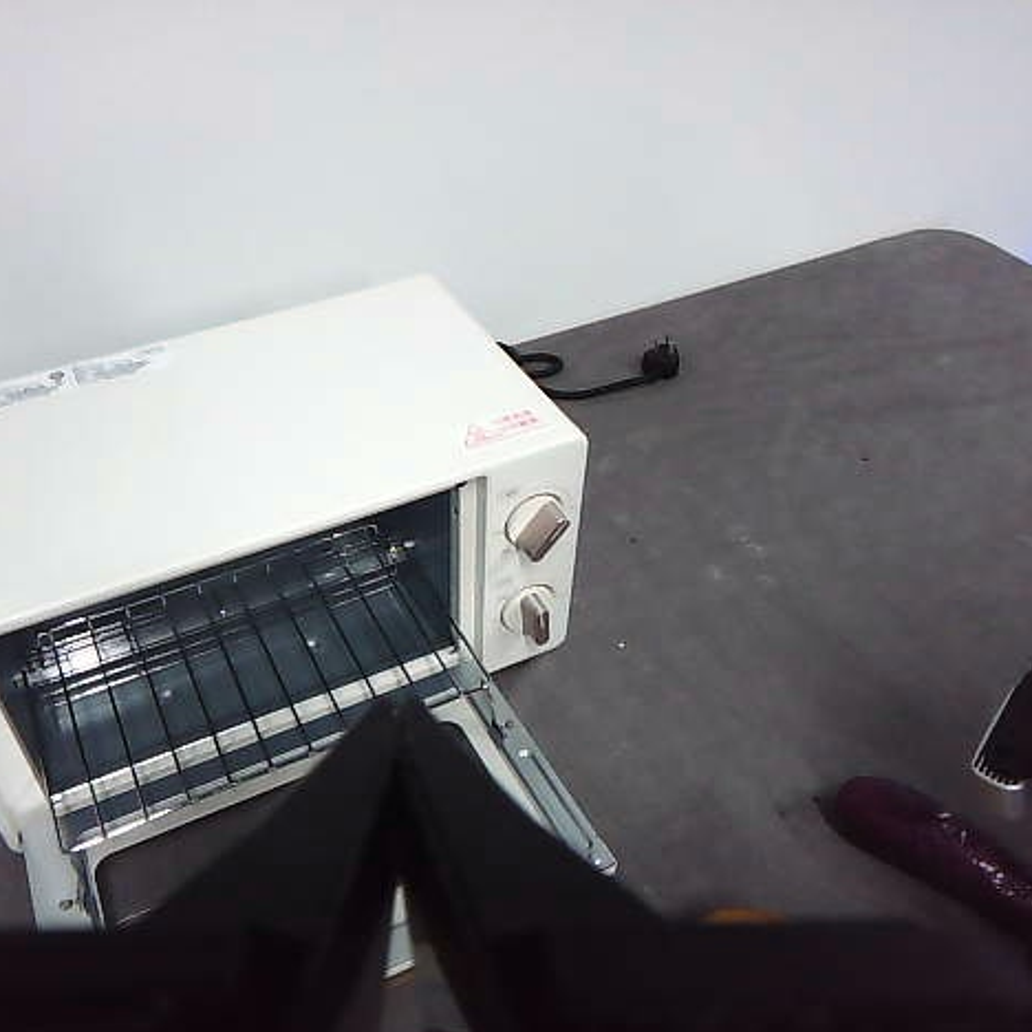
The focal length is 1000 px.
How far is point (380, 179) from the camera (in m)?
0.832
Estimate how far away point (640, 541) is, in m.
0.780
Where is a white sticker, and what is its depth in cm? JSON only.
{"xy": [523, 420], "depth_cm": 55.3}
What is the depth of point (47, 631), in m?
0.621
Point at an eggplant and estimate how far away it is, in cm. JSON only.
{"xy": [887, 817], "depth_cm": 56.8}
